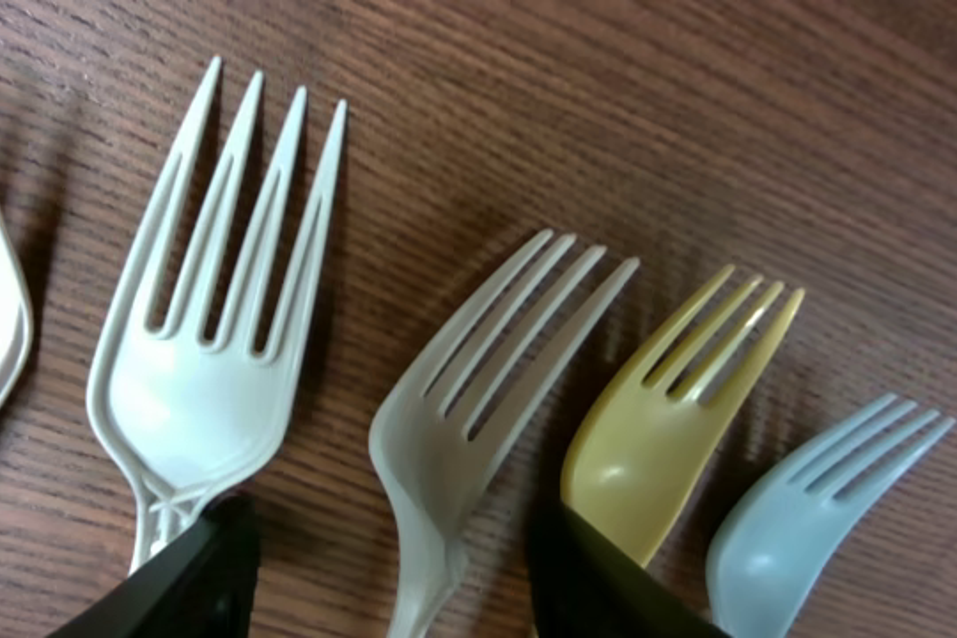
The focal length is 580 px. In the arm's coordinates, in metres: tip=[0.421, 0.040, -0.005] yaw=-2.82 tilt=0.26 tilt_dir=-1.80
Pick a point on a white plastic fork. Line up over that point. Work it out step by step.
White plastic fork: pixel (190, 396)
Spot straight below the gripper: (388, 503)
Offset right in the image ≈ -0.030 m
Offset up in the image ≈ 0.024 m
Image right, in the arm's axes = (cos(yaw), sin(yaw)) = (cos(-2.82), sin(-2.82)) = (-0.949, -0.316)
Image up, in the arm's axes = (-sin(yaw), cos(yaw)) = (0.316, -0.949)
Move = offset right × image right + offset up × image up = -0.030 × (-0.949, -0.316) + 0.024 × (0.316, -0.949) = (0.036, -0.013) m
New position = tip + move = (0.421, 0.040) + (0.036, -0.013) = (0.457, 0.027) m
Distance to move = √(0.036² + (-0.013)²) = 0.038 m
Lined up before moving (within 0.02 m)? 0.038 ≥ 0.02, so no
